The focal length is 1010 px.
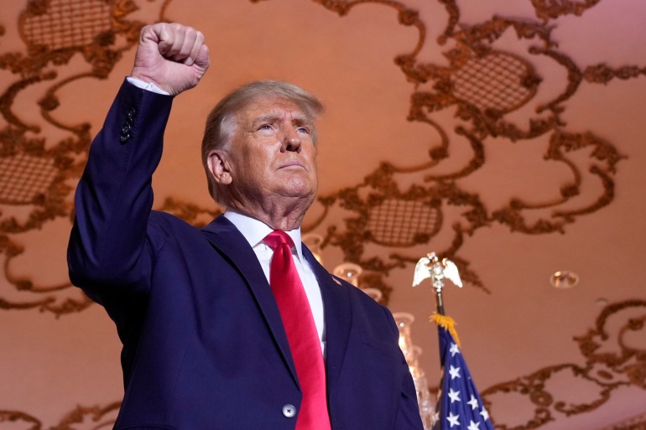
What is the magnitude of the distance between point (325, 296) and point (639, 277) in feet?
17.0

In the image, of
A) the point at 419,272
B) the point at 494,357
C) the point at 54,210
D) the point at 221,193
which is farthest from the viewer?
the point at 494,357

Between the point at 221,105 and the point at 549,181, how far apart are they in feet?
13.0

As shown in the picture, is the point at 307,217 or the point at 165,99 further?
the point at 307,217

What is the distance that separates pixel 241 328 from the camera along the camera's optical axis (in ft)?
5.29

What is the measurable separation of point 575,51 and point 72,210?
2.91m

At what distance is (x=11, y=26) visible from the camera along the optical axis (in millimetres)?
4668

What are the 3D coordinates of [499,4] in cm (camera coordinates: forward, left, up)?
(473, -83, 99)

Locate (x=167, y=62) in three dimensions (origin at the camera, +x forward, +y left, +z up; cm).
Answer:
(159, 25, 24)

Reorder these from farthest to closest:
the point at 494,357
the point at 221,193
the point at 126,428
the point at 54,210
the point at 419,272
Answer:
the point at 494,357
the point at 54,210
the point at 419,272
the point at 221,193
the point at 126,428

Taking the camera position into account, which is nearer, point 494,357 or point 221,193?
point 221,193

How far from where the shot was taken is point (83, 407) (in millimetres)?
7168

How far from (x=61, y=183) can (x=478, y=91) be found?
7.66 ft

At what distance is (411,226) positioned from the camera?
6172 millimetres

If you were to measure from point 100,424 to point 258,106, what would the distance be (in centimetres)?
575

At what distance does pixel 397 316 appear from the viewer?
5168 millimetres

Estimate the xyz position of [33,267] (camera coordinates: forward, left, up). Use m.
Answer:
(6.07, 1.74, -0.32)

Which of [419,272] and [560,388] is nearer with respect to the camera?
[419,272]

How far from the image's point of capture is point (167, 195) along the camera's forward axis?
5793 mm

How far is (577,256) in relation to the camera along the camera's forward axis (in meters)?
6.35

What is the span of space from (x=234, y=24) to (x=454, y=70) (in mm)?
1160

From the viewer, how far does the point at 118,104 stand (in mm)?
1553

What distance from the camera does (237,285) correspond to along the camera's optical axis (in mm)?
1688
